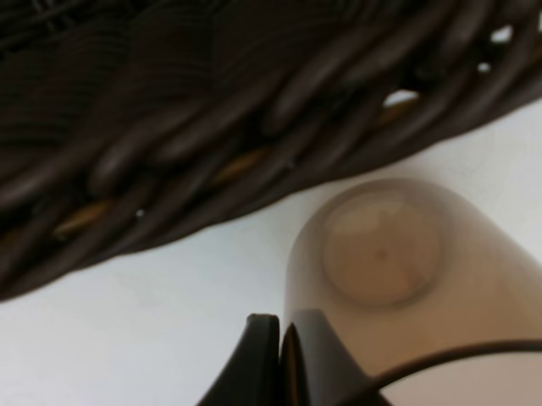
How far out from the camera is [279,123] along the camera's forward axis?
0.172 feet

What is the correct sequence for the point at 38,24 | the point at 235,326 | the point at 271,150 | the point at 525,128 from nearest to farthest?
the point at 271,150
the point at 38,24
the point at 525,128
the point at 235,326

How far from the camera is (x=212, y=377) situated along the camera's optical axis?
0.180m

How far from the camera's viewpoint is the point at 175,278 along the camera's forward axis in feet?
0.545

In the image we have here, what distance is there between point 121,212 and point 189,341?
130mm

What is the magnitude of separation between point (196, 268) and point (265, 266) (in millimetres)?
22

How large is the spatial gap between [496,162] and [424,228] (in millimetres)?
30

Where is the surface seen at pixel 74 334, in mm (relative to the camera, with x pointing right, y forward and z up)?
(-66, 173, -45)

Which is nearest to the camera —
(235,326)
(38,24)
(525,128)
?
(38,24)

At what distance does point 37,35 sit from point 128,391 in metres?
0.120

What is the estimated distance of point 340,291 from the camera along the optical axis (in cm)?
17.1

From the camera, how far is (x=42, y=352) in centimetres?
17.6

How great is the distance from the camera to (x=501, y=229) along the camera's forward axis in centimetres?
16.3

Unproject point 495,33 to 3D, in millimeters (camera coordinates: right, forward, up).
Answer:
(23, 54, 17)

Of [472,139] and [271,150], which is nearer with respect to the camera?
[271,150]

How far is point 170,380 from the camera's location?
7.09 inches

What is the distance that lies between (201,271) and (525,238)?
103mm

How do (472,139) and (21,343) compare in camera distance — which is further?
(21,343)

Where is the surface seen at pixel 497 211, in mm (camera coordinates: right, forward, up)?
(70, 160, -3)

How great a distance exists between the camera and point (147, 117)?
0.171 ft

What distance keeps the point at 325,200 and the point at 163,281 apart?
5.8 centimetres

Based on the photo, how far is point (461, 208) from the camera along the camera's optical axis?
162 mm

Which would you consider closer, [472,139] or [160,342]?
[472,139]
